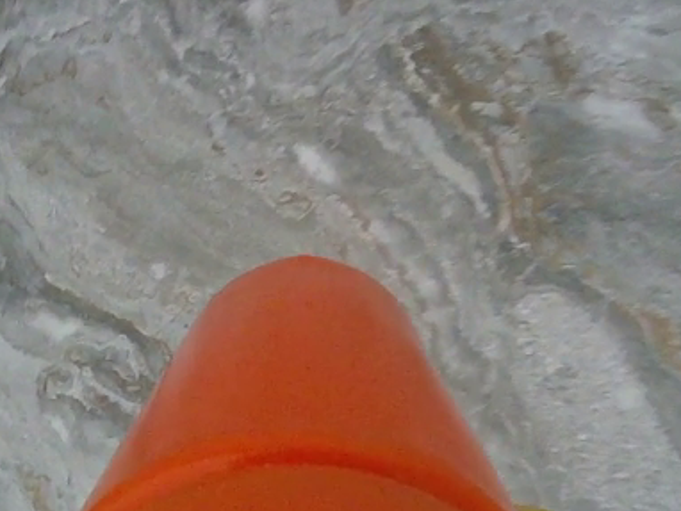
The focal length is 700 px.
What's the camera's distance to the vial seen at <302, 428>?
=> roughly 0.06 m
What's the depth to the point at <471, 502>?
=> roughly 0.06 m
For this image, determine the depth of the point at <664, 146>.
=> roughly 0.34 m
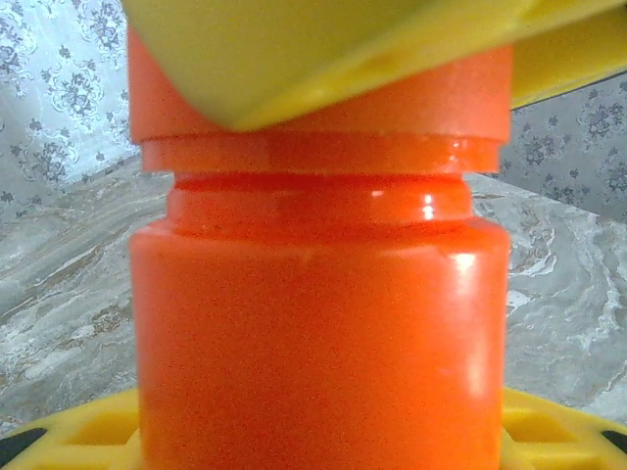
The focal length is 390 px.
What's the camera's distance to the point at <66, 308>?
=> roughly 0.34 m
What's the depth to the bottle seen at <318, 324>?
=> roughly 0.05 m
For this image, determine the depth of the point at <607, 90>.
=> roughly 0.50 m
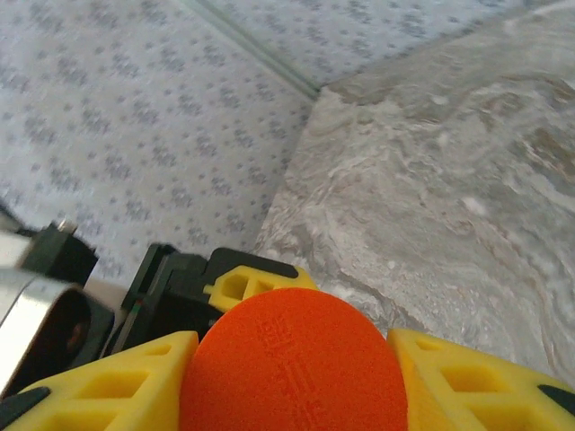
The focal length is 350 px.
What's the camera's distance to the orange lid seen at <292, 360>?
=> roughly 0.08 m
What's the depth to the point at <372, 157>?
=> roughly 0.54 m
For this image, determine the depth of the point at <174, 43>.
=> roughly 0.67 m
